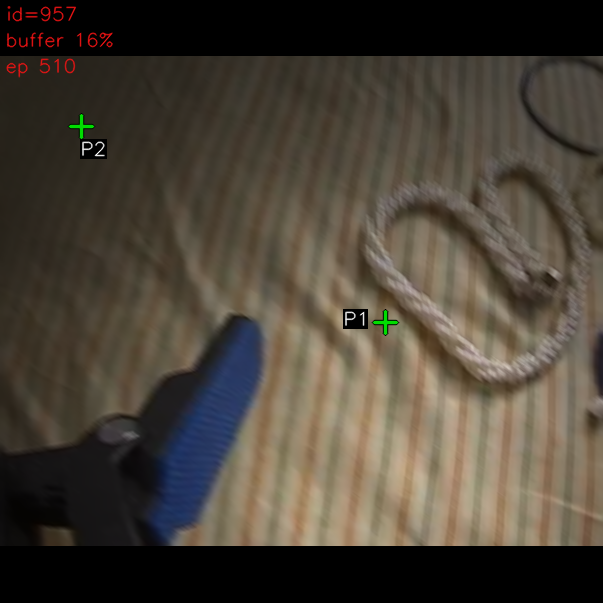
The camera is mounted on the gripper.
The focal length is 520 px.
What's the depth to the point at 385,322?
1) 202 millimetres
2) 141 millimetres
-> 1
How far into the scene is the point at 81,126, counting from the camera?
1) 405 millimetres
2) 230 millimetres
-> 2
